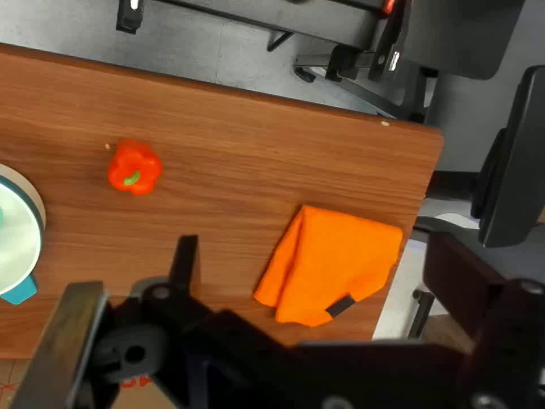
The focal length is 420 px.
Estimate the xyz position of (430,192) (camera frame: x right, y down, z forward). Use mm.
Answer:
(236, -18, 649)

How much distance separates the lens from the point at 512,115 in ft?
1.729

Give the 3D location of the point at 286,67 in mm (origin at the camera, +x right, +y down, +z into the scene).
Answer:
(37, -381, 1169)

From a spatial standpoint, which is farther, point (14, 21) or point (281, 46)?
point (281, 46)

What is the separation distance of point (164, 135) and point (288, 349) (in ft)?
1.206

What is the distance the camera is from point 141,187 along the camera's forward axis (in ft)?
1.241

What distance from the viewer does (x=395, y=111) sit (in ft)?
3.700

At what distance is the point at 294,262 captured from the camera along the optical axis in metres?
0.507

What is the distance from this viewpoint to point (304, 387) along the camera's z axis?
7.4 centimetres

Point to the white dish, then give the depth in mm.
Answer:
[12, 256], 393 mm

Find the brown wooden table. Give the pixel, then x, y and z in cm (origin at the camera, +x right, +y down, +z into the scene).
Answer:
[217,148], at (-5.9, -6.0, 44.5)

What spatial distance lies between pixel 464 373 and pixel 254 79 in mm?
1139

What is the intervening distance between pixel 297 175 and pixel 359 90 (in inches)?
27.83

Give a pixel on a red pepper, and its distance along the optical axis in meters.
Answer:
(134, 168), 0.368 meters

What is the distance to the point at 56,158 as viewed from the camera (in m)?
0.397

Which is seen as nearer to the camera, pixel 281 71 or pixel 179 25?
pixel 179 25

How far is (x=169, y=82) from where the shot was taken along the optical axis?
40.6 cm

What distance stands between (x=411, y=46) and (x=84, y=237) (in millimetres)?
405

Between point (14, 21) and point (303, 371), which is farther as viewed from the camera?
point (14, 21)

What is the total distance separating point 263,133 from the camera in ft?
1.490

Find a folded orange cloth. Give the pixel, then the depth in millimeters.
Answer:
[342, 256], 519 millimeters
